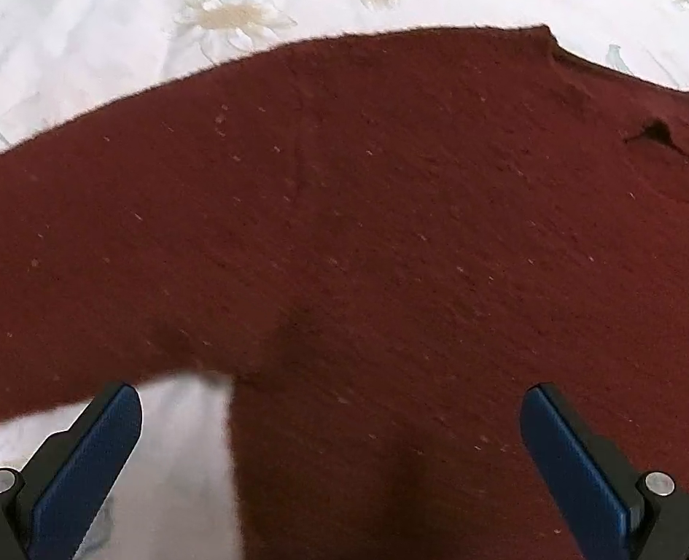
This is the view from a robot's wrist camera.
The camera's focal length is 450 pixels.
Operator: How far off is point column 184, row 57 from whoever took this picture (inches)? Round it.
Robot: About 9 in from the camera.
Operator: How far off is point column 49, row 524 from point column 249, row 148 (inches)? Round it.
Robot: Estimated: 7 in.
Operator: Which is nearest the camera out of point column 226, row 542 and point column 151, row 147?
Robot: That's point column 226, row 542.
